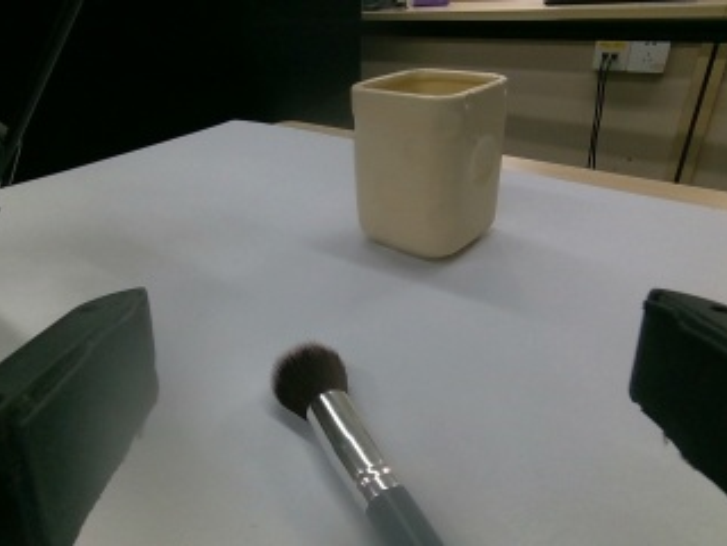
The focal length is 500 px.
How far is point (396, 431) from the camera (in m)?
0.212
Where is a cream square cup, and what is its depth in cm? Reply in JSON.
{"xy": [428, 160], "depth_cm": 29.3}
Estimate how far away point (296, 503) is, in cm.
18.5
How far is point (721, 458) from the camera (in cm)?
7.4
